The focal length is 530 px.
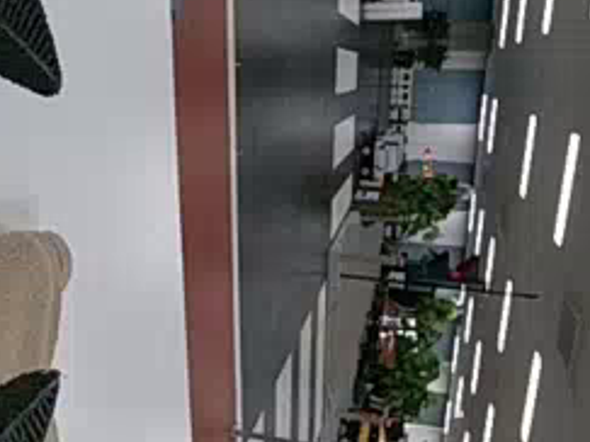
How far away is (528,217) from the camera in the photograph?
8.101 m

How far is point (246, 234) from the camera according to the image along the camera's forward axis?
3.645 meters

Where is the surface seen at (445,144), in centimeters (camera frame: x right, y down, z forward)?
(442.1, -225.1, 1574.4)

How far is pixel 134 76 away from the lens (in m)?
0.465

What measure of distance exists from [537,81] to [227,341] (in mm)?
6915

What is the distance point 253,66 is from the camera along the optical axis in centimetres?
353.3

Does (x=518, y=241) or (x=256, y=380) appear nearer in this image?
(x=256, y=380)

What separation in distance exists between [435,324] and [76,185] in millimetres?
14369

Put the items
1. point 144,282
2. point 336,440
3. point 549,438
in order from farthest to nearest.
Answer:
point 336,440 > point 549,438 > point 144,282

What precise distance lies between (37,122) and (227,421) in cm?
346.2

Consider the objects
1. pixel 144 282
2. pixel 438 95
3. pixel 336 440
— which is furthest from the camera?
pixel 438 95

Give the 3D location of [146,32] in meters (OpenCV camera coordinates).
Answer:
(-0.137, -0.173, 0.480)

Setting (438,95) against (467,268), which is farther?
(438,95)

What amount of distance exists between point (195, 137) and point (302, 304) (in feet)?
10.412

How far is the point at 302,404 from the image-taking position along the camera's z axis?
5923mm

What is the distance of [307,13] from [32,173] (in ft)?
15.959

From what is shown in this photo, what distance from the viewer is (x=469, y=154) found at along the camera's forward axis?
15.600 metres

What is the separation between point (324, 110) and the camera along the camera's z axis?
6.016 meters

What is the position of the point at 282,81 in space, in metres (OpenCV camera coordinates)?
(-0.101, -1.115, 4.223)

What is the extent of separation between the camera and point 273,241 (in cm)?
428.6

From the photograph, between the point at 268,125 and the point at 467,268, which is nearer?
the point at 268,125

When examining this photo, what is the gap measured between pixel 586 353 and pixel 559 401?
98.9cm

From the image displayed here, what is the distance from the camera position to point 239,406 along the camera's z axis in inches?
145.16
